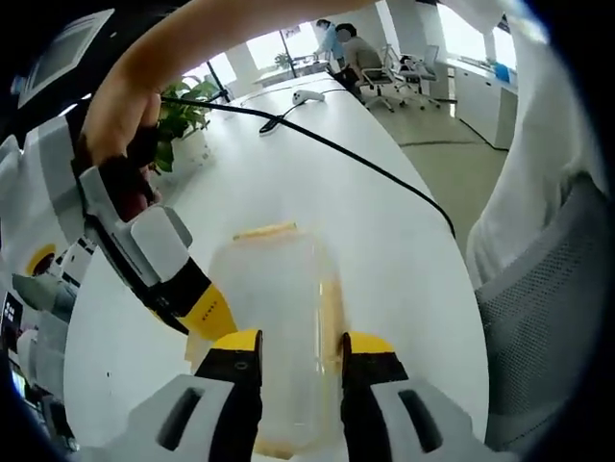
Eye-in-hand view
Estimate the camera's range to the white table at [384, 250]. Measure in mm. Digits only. 212
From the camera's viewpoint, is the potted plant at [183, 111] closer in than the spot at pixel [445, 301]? no
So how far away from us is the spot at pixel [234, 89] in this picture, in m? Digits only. 3.353
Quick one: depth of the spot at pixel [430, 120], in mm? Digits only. 1821
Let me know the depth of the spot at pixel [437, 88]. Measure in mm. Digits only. 1902
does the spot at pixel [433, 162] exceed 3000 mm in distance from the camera no
